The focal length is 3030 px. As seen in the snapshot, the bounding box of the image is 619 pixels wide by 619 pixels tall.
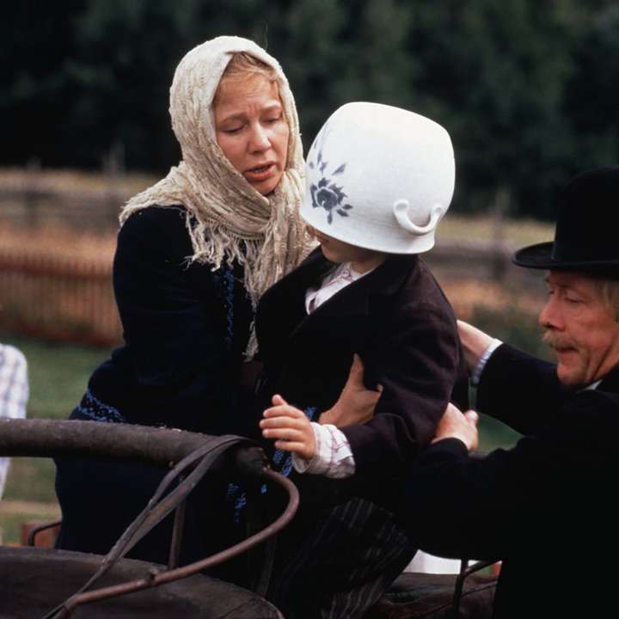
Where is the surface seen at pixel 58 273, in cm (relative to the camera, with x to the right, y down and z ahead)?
(-330, -47, 3984)

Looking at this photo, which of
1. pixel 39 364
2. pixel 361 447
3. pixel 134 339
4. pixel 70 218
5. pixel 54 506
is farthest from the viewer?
pixel 70 218

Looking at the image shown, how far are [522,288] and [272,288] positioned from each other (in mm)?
36542

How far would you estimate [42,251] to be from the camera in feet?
149

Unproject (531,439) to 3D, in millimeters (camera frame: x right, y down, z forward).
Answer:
(388, 227, 5289)

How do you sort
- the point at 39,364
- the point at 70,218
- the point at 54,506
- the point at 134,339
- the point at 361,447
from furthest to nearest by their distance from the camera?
the point at 70,218 → the point at 39,364 → the point at 54,506 → the point at 134,339 → the point at 361,447

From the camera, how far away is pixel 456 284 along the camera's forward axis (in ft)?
144

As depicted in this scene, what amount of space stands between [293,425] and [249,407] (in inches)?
45.2

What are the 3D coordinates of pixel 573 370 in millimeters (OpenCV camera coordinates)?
(476, 111, 5473)

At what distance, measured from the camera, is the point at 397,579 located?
7000mm

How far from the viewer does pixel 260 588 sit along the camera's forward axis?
5.56 m

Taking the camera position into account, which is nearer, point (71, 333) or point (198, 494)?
point (198, 494)

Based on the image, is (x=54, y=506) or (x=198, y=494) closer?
(x=198, y=494)

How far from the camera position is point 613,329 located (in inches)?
210

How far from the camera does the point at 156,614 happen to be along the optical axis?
535 centimetres

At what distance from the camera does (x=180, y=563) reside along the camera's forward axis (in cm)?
675

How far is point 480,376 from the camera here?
674cm

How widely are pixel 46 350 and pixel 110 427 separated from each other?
33383mm

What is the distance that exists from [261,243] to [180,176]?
25 centimetres

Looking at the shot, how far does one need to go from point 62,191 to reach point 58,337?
52.9 ft

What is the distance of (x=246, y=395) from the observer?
6699 mm

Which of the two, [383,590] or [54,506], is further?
[54,506]

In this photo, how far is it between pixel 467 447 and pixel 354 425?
221 mm
